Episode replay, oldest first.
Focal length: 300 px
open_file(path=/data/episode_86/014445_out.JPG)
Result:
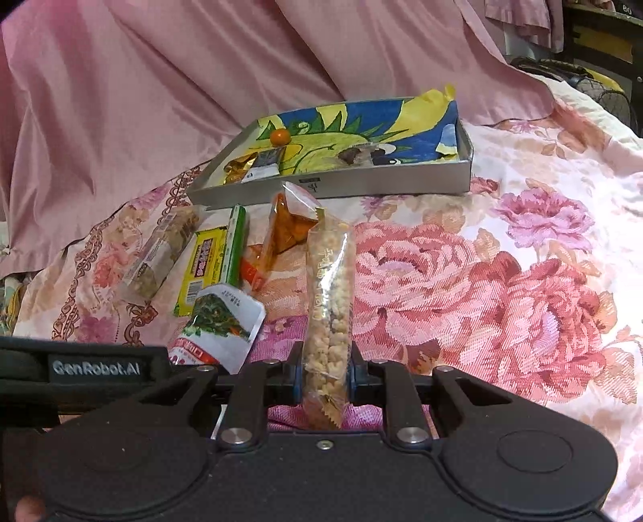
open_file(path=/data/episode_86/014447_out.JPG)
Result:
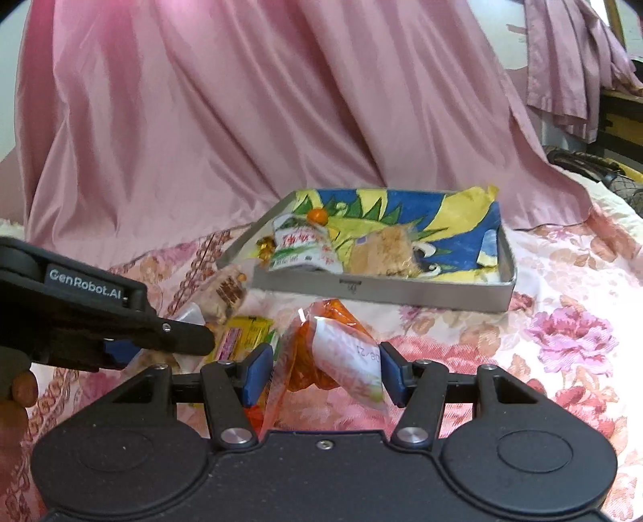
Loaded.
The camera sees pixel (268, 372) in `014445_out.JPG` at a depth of 92 millimeters.
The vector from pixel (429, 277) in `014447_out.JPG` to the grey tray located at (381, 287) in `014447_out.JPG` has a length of 71 millimeters.
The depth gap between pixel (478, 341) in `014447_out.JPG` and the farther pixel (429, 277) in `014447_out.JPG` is 82 millimeters.
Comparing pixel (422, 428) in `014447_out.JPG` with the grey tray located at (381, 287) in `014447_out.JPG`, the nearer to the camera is pixel (422, 428) in `014447_out.JPG`.
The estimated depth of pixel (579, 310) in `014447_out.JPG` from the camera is 244 millimeters.
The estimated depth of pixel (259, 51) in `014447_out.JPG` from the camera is 447 millimeters.
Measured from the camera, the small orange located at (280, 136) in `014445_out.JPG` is 448 millimeters away.
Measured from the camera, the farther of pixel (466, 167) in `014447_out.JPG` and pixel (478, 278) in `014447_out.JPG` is pixel (466, 167) in `014447_out.JPG`.
